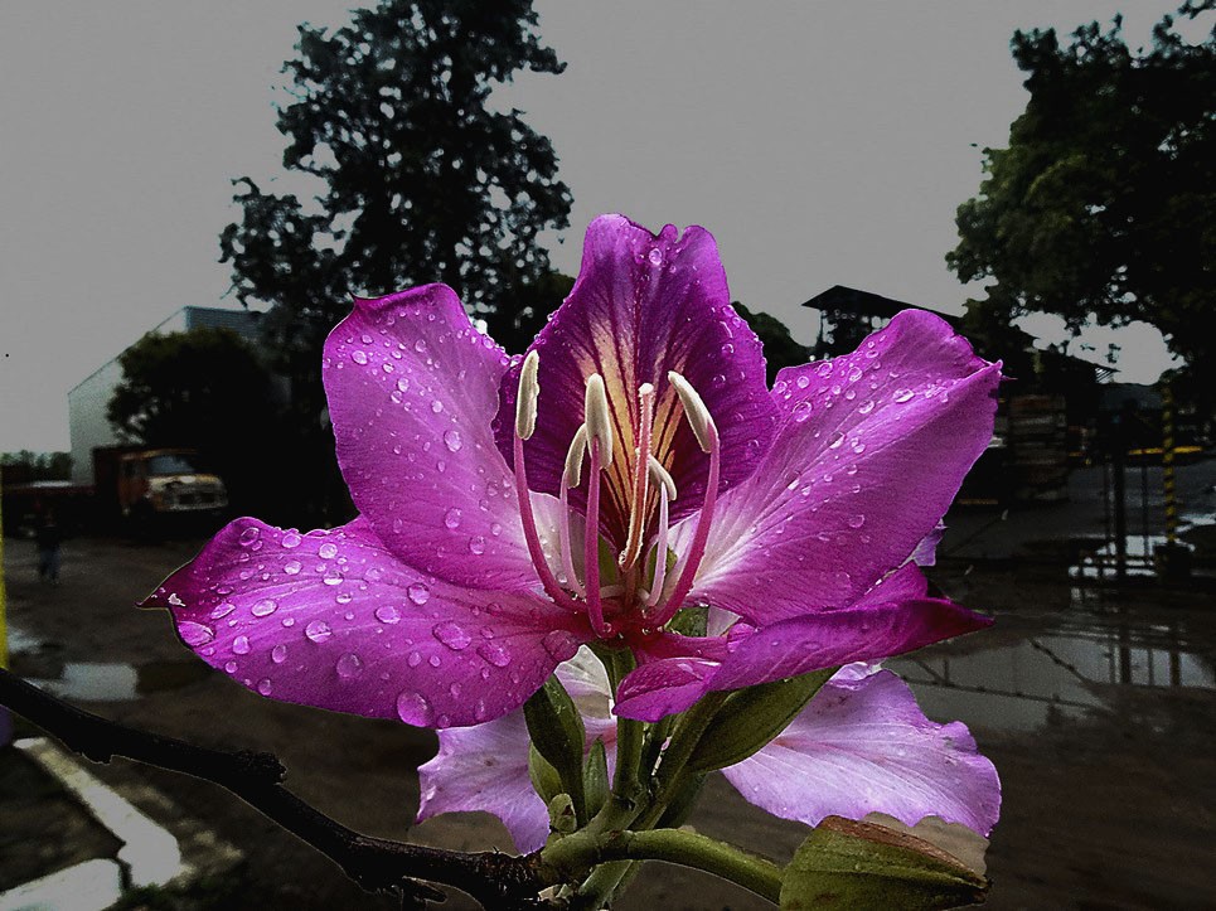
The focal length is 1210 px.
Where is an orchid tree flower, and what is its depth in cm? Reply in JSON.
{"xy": [781, 780], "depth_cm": 21.9}
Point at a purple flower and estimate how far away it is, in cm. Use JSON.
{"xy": [597, 499], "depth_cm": 18.7}
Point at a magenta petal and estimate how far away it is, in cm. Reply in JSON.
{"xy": [362, 628], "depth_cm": 15.7}
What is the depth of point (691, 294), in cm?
18.8
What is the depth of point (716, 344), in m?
0.185
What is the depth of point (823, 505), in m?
0.177
